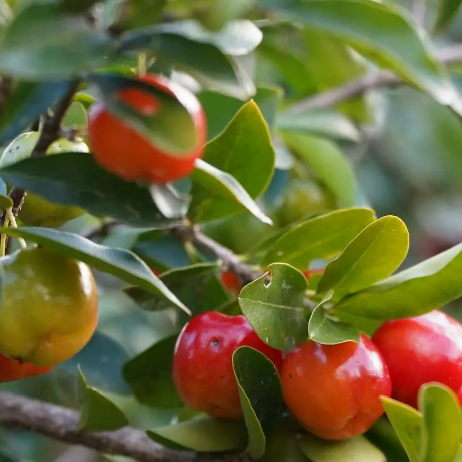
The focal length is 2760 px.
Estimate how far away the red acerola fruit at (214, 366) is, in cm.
54.0
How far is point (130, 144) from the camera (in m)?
0.510
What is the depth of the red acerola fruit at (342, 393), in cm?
53.1
